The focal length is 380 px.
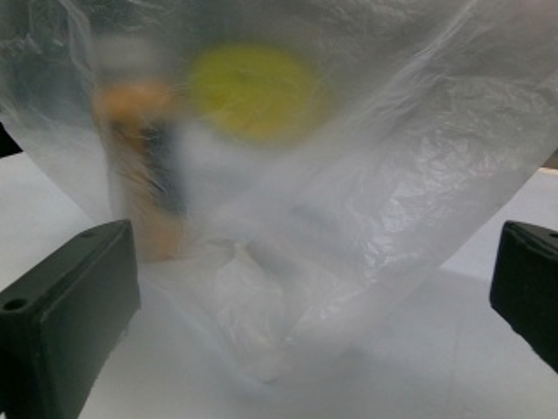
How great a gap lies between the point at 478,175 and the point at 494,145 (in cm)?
1.7

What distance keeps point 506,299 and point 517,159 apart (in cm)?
13.7

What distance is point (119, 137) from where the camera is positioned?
0.856ft

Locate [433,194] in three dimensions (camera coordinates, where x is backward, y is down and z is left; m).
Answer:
(-0.210, -0.008, -0.086)

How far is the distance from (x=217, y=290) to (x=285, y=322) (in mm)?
56

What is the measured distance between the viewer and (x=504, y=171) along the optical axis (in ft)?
0.652

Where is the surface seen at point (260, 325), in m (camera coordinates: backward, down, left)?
(-0.227, 0.069, 0.011)

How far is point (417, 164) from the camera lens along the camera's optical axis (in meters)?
0.213

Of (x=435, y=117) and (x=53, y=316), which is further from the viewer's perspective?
(x=435, y=117)

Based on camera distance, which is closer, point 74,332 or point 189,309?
point 74,332

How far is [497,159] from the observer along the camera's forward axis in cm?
19.9

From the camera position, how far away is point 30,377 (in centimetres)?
5.9

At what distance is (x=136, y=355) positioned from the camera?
0.727 ft

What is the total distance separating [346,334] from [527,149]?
140mm

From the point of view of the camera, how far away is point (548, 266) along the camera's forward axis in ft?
0.248

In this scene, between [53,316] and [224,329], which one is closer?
[53,316]

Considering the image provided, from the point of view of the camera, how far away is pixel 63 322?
0.064 metres

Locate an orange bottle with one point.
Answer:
(138, 166)
